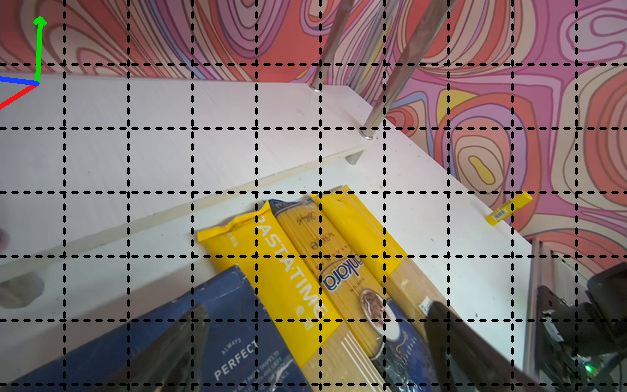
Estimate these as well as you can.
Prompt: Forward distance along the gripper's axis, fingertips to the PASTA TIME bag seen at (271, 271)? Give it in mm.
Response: Roughly 108 millimetres.

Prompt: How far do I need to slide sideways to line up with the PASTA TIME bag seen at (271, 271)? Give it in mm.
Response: 45 millimetres left, approximately.

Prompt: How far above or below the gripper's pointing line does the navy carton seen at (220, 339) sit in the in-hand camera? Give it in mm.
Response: That's 61 millimetres down, gripper frame.

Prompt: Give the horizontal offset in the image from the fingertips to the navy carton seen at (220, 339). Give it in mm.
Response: Maybe 63 millimetres left.

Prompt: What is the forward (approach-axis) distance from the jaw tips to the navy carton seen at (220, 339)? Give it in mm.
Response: About 30 millimetres along the axis.

